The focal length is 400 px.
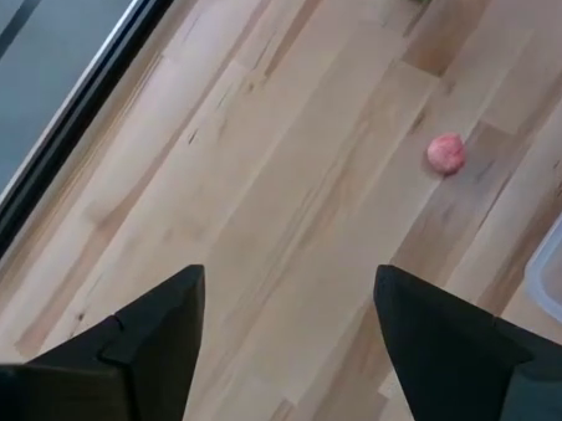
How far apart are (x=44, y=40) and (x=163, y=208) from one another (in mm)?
1538

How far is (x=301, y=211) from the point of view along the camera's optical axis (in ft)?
1.155

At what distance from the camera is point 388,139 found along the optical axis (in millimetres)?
351

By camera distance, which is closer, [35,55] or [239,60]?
[239,60]

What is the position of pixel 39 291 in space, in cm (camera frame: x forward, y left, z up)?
(37.9, 23.7, -7.9)

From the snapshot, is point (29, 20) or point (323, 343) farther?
point (29, 20)

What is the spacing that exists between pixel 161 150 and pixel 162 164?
1.4cm

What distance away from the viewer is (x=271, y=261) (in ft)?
1.141

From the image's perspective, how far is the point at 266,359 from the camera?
33.3 cm

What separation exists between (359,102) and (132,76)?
23.1 centimetres

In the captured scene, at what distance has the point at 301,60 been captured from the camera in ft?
1.245

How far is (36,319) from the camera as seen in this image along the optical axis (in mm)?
374

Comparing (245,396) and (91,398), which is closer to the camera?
(91,398)

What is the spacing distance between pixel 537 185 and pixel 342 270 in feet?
0.545

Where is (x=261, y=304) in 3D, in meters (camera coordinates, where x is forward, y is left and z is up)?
(0.342, 0.017, -0.080)

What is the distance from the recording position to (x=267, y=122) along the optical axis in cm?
37.3

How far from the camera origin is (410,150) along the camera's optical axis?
346mm

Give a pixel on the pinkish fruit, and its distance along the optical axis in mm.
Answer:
(445,150), 322 mm
